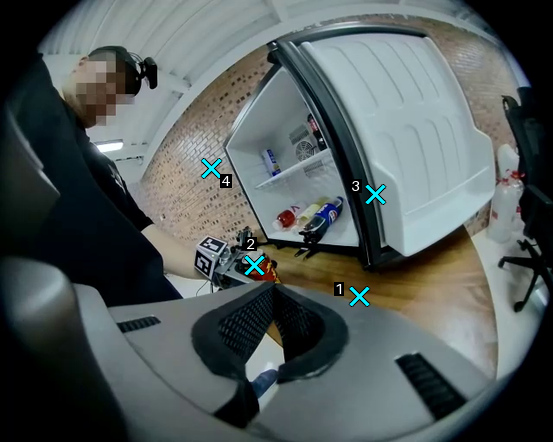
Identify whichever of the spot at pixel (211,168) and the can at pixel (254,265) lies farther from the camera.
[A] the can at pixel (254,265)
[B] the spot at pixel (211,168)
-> [B]
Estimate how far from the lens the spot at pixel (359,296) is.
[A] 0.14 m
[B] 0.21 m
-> [B]
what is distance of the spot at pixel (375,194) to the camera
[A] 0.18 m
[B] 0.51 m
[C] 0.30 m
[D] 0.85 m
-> [A]
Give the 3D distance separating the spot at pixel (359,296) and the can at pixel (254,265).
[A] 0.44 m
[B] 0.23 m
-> [B]
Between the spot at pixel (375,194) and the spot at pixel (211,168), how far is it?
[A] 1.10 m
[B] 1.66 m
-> [B]
